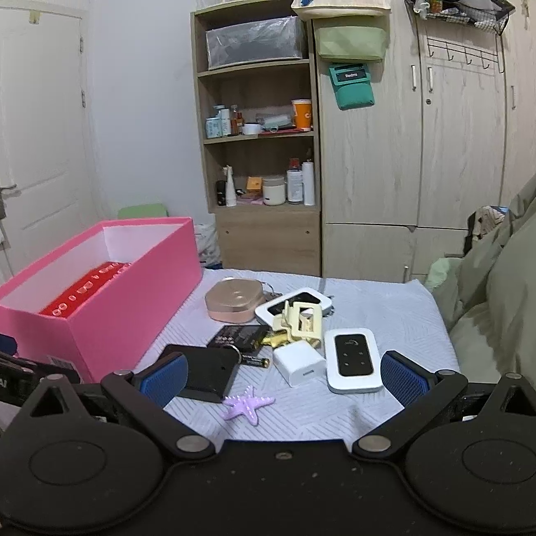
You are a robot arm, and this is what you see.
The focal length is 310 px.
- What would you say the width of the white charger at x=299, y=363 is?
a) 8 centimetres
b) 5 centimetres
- b
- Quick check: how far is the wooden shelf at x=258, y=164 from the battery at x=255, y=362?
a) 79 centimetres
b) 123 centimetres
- b
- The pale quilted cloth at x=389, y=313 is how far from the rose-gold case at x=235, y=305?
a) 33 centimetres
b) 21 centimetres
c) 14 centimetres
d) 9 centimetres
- b
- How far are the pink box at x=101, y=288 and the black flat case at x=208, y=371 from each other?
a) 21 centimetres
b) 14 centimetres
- b
